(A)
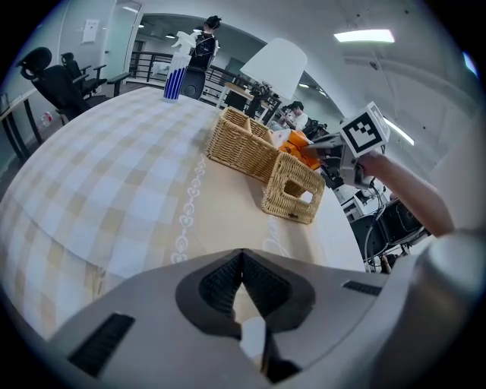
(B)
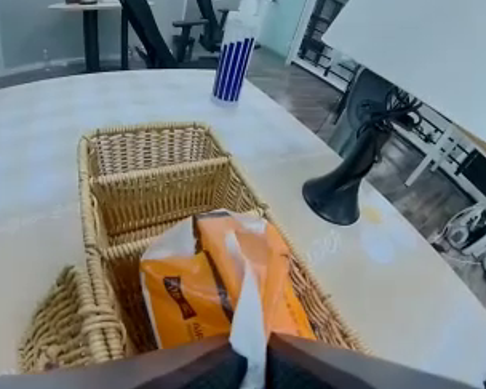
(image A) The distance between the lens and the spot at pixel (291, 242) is 22.0 cm.
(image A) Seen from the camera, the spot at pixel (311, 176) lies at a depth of 25.2 cm.
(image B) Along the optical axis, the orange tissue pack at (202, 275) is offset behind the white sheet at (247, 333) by 3.3 cm.
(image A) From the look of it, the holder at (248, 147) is 22.1 cm from the camera.
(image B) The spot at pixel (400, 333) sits 21.9 cm from the camera.
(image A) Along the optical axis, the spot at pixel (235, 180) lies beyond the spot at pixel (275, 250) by 5.3 cm.
